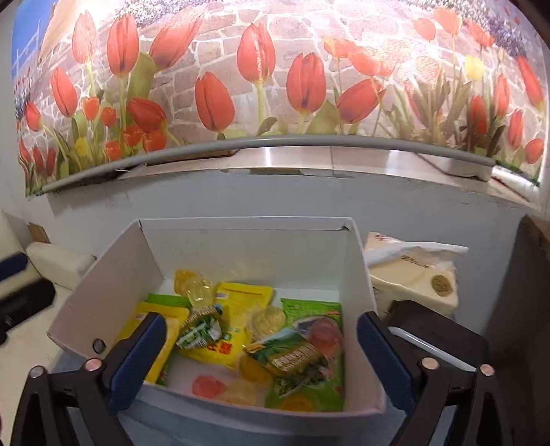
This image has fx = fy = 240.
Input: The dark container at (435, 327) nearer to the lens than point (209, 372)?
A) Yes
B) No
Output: A) Yes
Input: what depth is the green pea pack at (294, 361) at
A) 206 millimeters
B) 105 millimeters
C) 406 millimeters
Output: A) 206 millimeters
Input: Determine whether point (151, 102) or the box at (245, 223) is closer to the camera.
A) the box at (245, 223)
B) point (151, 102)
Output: A) the box at (245, 223)
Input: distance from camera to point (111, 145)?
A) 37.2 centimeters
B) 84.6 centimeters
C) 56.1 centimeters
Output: A) 37.2 centimeters
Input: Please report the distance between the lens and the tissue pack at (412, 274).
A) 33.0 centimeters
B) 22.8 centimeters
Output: B) 22.8 centimeters
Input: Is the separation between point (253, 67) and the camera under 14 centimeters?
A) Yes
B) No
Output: B) No
